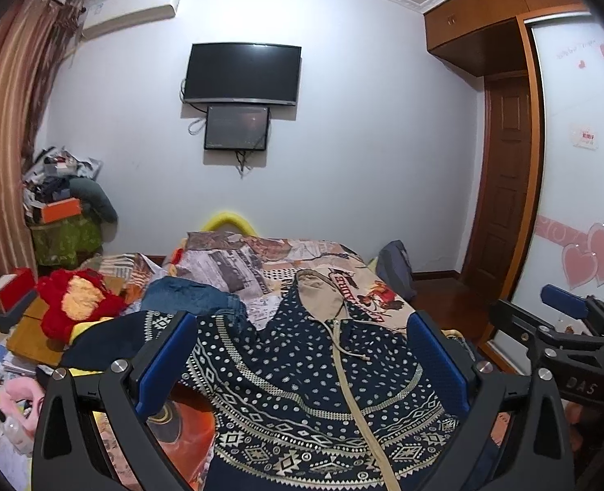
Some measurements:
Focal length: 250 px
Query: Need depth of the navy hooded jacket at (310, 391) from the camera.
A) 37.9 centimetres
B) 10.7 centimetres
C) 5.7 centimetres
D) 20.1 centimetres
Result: A) 37.9 centimetres
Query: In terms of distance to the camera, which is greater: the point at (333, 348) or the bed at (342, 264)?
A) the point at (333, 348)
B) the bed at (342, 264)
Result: B) the bed at (342, 264)
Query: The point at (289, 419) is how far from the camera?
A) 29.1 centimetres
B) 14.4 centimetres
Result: A) 29.1 centimetres
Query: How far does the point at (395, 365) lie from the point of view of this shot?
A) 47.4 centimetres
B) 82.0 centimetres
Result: A) 47.4 centimetres
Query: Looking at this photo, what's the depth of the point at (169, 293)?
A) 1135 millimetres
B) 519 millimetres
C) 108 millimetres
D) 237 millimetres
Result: B) 519 millimetres
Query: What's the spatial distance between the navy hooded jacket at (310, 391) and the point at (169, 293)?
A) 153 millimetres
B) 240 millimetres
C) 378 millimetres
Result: C) 378 millimetres
